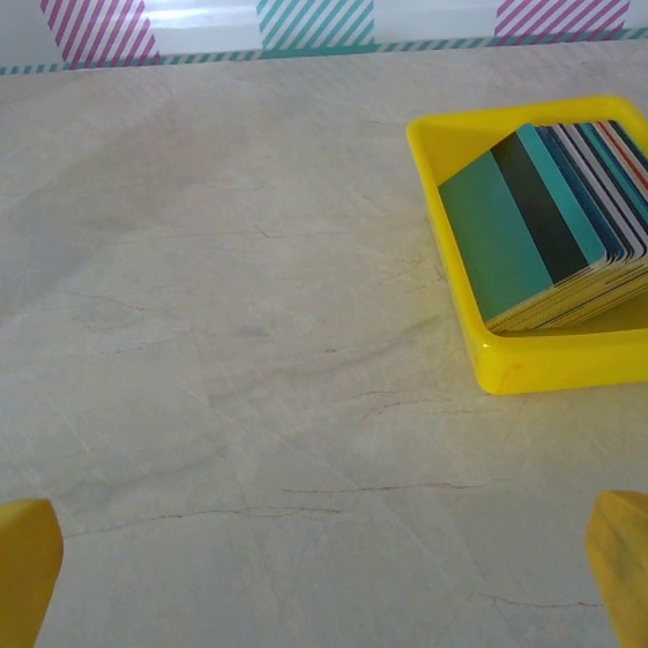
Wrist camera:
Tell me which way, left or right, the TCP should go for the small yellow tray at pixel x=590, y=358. right
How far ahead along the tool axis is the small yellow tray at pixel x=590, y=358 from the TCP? 7.9 centimeters
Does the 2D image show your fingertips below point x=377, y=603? no
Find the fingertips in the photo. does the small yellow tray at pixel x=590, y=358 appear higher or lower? higher
